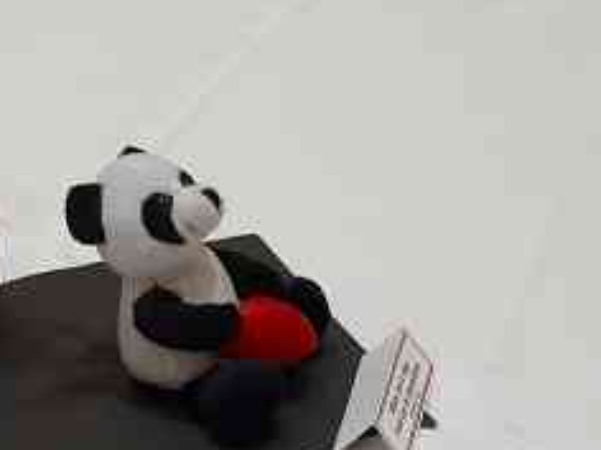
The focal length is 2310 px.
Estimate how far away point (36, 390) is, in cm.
117.3
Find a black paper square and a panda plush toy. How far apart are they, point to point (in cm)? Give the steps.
Black paper square: at (90, 413), depth ≈ 115.3 cm
Panda plush toy: at (194, 296), depth ≈ 113.1 cm
Difference across the image ≈ 7.9 cm
Depth difference = 115.3 - 113.1 = 2.2 cm
Total distance = √(difference across the image² + depth difference²) = √(7.9² + 2.2²) = 8.2 cm
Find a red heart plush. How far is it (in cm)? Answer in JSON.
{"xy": [271, 331], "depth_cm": 115.7}
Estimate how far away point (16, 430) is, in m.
1.14
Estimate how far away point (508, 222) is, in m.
1.32
